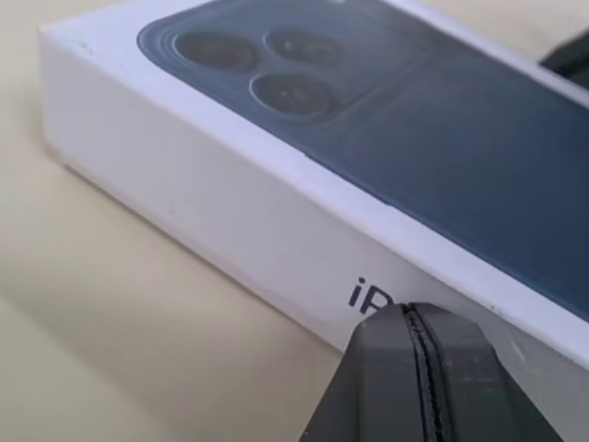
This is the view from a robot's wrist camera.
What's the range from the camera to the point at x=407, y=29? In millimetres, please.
Roughly 166 millimetres from the viewpoint.

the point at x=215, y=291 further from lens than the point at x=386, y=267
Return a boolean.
true

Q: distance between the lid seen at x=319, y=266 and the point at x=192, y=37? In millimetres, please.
It comes to 59 millimetres.

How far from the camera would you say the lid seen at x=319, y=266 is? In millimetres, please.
Estimated at 115 millimetres.

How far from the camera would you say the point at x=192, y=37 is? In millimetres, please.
The camera is 138 millimetres from the point at x=192, y=37.

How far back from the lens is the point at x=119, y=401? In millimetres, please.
Roughly 117 millimetres from the viewpoint.

